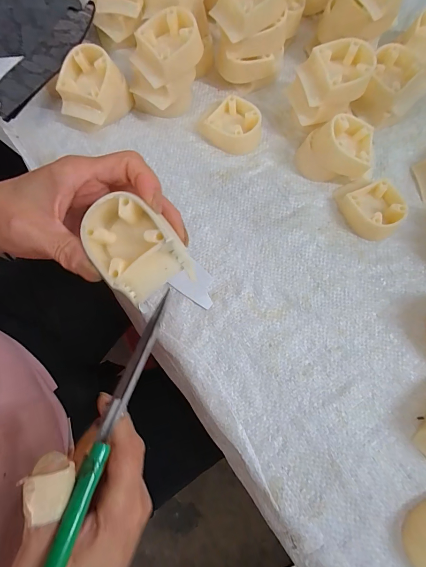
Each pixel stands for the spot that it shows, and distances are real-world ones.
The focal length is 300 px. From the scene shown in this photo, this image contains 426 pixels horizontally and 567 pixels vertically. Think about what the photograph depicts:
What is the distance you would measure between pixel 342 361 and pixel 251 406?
8.9cm

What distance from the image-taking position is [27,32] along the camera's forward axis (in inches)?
12.21

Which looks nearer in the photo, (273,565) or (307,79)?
(307,79)

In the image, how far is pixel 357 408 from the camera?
250 millimetres

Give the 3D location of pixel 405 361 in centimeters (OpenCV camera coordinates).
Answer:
(16.8, 6.8, 26.0)

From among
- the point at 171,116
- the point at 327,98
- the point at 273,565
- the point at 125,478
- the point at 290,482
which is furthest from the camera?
the point at 273,565

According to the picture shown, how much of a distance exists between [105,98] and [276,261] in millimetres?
217

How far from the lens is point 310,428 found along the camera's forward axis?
9.63 inches

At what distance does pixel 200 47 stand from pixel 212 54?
5.9cm

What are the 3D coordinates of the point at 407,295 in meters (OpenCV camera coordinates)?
(0.181, 0.012, 0.276)

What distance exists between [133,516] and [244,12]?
37.9 cm

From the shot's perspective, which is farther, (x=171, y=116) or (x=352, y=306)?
(x=171, y=116)

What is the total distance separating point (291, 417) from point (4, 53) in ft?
1.490

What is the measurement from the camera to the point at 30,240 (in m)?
0.173

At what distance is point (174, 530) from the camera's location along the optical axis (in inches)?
33.31

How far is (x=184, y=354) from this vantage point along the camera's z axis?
25.4 centimetres

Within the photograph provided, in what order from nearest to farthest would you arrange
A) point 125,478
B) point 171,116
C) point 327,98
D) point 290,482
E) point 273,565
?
point 125,478, point 290,482, point 327,98, point 171,116, point 273,565

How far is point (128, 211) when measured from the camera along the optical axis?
17.7 centimetres

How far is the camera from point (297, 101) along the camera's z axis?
284 millimetres

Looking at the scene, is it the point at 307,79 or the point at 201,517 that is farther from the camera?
the point at 201,517

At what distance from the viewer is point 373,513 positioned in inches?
9.12

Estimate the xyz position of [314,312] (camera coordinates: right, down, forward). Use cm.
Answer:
(9.2, 2.6, 26.8)

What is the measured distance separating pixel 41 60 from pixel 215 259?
0.828 feet
